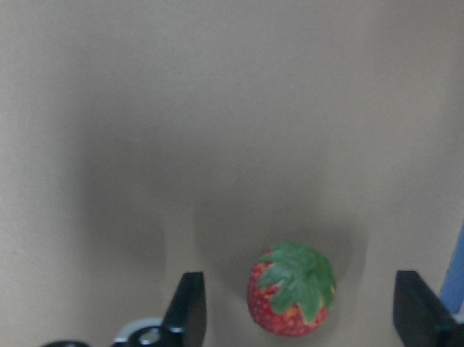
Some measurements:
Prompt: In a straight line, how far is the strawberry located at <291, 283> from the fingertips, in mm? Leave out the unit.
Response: 23

